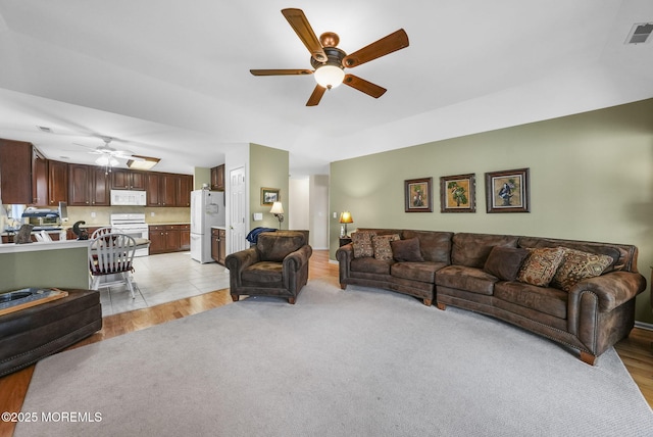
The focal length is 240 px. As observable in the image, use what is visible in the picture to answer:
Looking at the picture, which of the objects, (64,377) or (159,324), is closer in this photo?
(64,377)

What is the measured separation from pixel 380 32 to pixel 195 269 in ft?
17.7

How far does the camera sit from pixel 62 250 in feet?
8.73

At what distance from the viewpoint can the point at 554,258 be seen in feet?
8.37

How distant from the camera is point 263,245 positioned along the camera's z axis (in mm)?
3920

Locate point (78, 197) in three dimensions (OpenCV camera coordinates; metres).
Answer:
(-6.38, -0.54, 6.20)

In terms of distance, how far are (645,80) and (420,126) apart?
234 centimetres

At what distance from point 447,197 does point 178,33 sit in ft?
13.5

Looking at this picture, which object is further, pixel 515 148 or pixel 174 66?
pixel 515 148

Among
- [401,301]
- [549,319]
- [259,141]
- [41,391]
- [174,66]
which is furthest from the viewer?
[259,141]

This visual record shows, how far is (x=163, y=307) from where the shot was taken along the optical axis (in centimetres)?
318

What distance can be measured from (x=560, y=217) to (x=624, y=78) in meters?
1.59

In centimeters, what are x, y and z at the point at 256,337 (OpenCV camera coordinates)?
(-70, 119, 241)

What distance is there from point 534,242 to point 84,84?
222 inches

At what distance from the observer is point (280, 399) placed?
1.62 metres

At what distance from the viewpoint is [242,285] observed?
3.34 metres

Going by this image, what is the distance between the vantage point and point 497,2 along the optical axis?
6.20ft

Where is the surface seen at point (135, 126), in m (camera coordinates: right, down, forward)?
(-3.01, -1.45, 3.79)

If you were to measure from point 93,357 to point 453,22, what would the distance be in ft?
13.9

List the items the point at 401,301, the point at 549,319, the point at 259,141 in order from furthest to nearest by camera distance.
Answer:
the point at 259,141 → the point at 401,301 → the point at 549,319

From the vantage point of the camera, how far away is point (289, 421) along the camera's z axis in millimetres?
1450

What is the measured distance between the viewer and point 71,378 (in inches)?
71.6

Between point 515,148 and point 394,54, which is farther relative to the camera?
point 515,148
